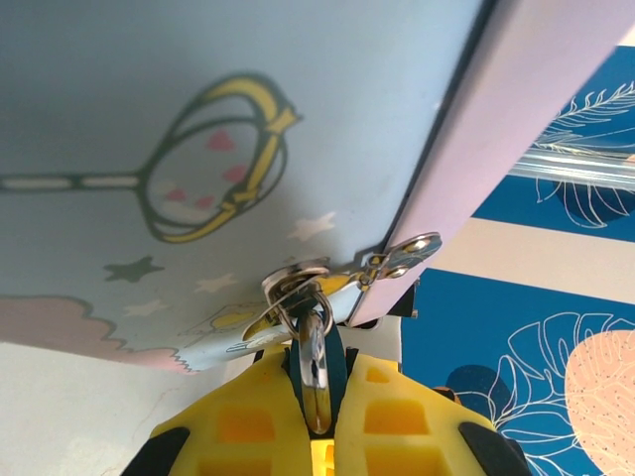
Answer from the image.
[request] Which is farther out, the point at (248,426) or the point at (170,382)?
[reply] point at (170,382)
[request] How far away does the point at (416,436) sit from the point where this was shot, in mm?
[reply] 60
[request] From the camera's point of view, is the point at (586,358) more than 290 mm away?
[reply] Yes
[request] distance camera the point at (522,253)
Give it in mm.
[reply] 706
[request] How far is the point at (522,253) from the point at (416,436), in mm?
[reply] 738
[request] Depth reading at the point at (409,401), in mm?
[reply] 71
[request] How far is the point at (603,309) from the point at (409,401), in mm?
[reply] 760
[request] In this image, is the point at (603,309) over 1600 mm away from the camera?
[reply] No
